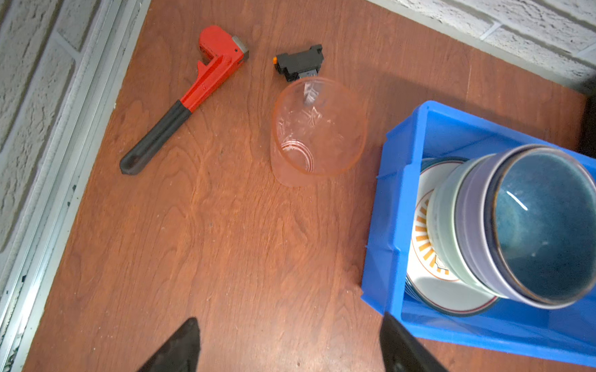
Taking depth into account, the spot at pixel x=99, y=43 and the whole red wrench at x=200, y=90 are 16.9 centimeters apart.
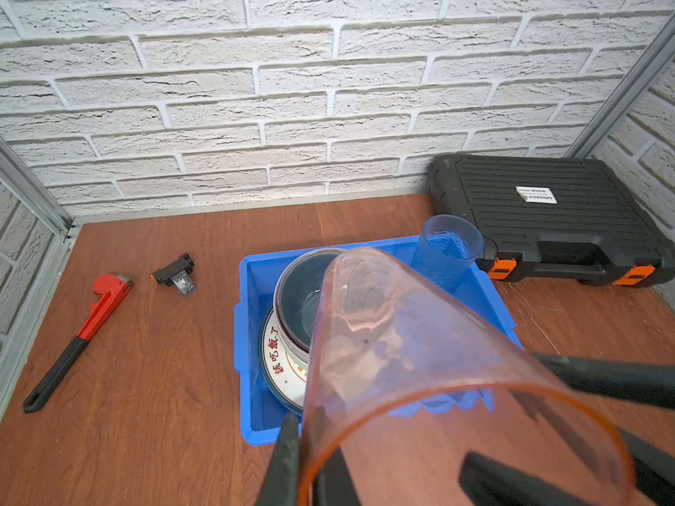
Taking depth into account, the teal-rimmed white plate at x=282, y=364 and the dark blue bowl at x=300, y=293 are 10.9 centimeters apart.
